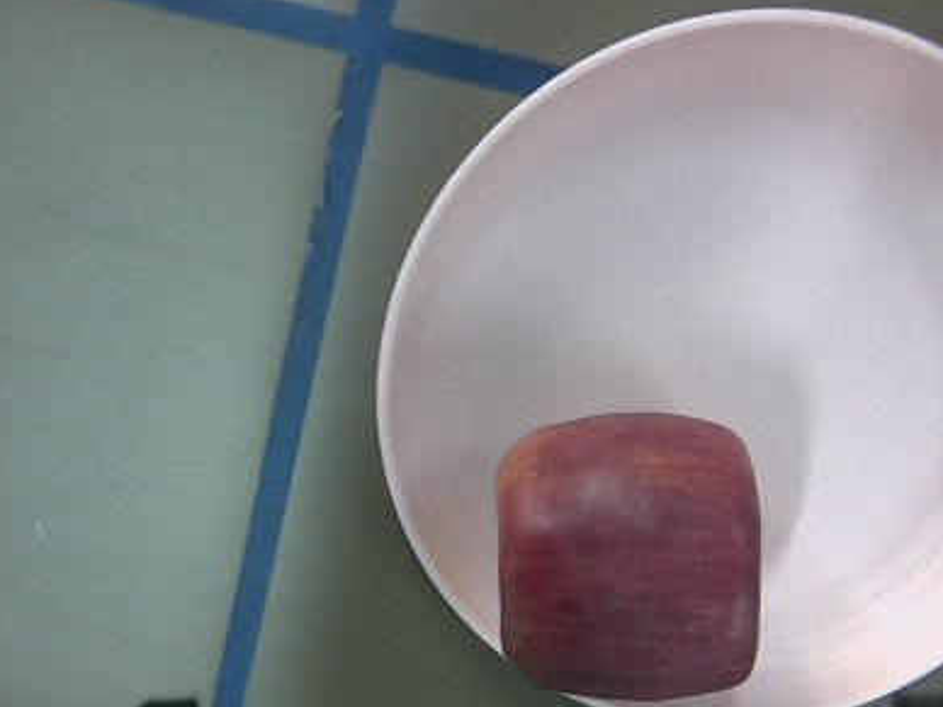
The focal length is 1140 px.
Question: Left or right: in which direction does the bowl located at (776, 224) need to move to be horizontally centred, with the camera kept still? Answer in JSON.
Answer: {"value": "left"}

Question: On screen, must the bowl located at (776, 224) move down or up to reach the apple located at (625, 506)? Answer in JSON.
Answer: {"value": "down"}

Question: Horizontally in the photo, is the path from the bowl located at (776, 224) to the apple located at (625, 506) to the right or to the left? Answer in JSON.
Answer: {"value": "left"}

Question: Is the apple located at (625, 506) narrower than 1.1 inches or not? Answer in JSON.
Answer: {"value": false}

